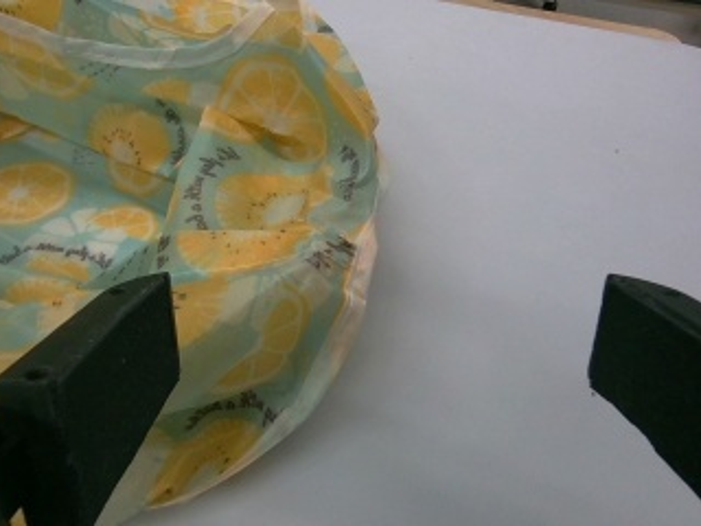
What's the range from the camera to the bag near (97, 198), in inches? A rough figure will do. It's about 9 inches away.
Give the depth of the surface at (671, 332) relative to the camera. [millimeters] About 80 millimeters.
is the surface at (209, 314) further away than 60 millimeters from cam yes
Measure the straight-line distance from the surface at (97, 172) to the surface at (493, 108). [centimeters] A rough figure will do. Estimated: 23 centimeters.
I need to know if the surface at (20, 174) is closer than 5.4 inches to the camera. no
